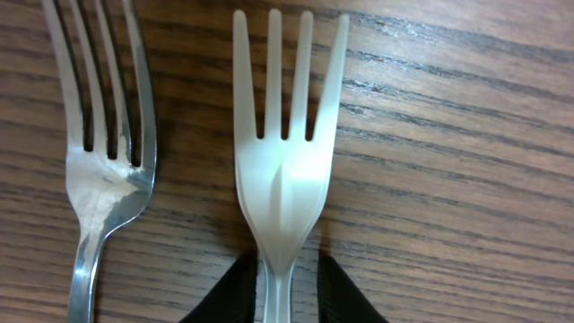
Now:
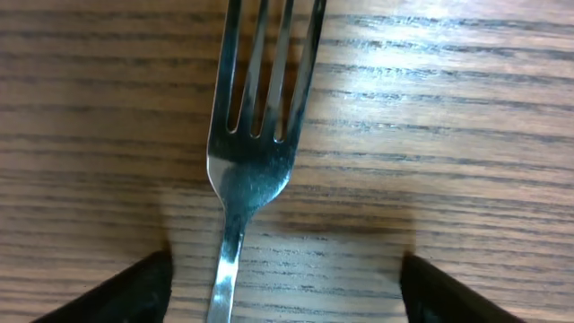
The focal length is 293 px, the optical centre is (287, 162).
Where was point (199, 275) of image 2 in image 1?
[66, 283]
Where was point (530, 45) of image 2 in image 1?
[377, 105]
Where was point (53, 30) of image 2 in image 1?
out of view
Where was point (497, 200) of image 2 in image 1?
[351, 242]
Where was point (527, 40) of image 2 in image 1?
[374, 100]
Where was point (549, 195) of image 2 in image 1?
[398, 242]
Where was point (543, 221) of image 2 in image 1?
[394, 265]
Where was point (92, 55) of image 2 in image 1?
out of view
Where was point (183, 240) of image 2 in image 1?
[48, 248]
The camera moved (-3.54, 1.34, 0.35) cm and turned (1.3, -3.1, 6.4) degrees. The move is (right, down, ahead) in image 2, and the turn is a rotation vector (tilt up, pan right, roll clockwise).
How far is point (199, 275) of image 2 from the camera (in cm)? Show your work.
In image 1: (66, 283)
Lens distortion: small
Without the rotation = (66, 283) rotated by (-1.3, 3.1, -6.4) degrees = (102, 309)
Shift in x = 102 − 199 = -97 px
Pixels from centre = 102 − 287 = -185 px
Depth = (focal length × move right − pixels from centre × move ahead) ÷ shift = (293 × (-3.54) − (-185) × 0.35) ÷ (-97) = (-1037.22 − (-64.75)) ÷ (-97) = -972.47 ÷ (-97) = 10.0 cm
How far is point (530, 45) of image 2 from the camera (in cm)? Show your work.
In image 1: (377, 105)
Lens distortion: small
Without the rotation = (377, 105) rotated by (-1.3, 3.1, -6.4) degrees = (387, 100)
Shift in x = 387 − 530 = -143 px
Pixels from centre = 387 − 287 = 100 px
Depth = (focal length × move right − pixels from centre × move ahead) ÷ shift = (293 × (-3.54) − 100 × 0.35) ÷ (-143) = (-1037.22 − 35) ÷ (-143) = -1072.22 ÷ (-143) = 7.5 cm
